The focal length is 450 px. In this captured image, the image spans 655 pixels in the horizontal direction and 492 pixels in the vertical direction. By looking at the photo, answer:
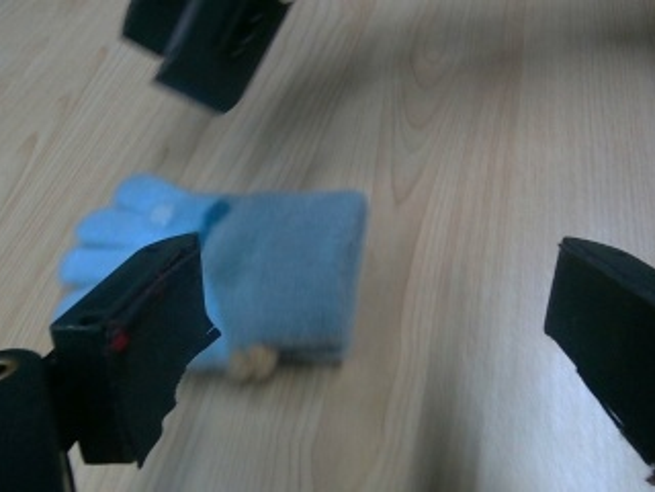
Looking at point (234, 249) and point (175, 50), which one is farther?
point (234, 249)

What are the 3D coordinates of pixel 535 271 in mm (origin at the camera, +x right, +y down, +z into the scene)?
(80, 10, 168)

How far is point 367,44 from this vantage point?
0.857ft

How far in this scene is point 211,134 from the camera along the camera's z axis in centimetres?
24.1

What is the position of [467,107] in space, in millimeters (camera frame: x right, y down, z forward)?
(70, -69, 220)

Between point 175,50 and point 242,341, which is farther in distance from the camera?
point 242,341

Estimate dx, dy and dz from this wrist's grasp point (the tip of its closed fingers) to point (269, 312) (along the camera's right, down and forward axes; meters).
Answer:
(-0.032, 0.016, 0.043)

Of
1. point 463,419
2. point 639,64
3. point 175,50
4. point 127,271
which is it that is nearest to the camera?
point 127,271

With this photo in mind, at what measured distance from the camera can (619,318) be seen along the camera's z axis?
76 mm

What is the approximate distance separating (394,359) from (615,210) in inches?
4.30

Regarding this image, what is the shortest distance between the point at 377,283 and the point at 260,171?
86 millimetres

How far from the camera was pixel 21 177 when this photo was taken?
0.249 meters

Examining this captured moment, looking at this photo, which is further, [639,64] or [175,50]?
[639,64]

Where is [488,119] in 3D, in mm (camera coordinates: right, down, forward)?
(78, -61, 214)

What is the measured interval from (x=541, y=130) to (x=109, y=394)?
0.205 m

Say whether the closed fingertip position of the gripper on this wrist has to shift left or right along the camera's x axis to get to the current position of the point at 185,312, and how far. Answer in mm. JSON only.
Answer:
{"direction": "left", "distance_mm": 41}

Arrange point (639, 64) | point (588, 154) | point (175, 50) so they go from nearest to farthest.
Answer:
point (175, 50), point (588, 154), point (639, 64)

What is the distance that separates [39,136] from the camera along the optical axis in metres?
0.267

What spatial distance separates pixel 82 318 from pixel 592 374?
9.2 cm

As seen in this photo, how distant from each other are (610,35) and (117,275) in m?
0.267

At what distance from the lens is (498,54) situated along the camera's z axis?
9.35 inches

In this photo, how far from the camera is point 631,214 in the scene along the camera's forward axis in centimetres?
17.4

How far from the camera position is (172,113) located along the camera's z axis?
25.6 centimetres

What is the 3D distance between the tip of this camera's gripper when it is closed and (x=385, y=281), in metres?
0.065

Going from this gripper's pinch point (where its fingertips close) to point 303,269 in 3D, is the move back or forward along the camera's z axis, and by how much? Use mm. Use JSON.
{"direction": "forward", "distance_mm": 42}

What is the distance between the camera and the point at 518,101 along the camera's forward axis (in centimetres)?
21.7

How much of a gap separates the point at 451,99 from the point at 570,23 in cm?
8.8
